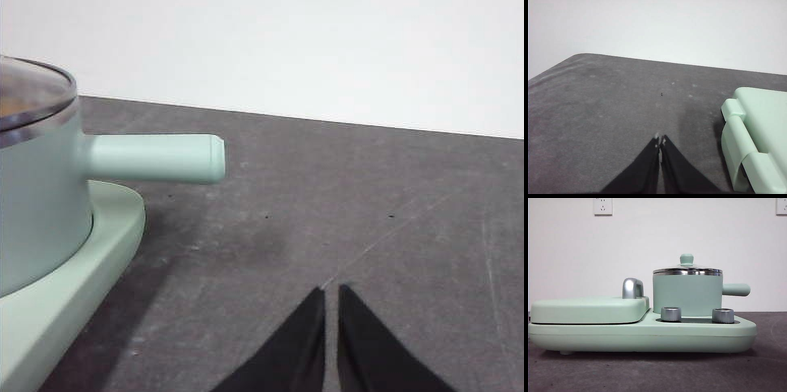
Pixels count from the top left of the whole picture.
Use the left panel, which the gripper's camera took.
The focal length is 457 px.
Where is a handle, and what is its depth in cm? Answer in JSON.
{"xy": [154, 155], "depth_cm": 27.2}
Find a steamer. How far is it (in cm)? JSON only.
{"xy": [32, 200], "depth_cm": 23.7}
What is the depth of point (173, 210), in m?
0.436
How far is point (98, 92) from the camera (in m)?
0.716
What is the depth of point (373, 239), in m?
0.426
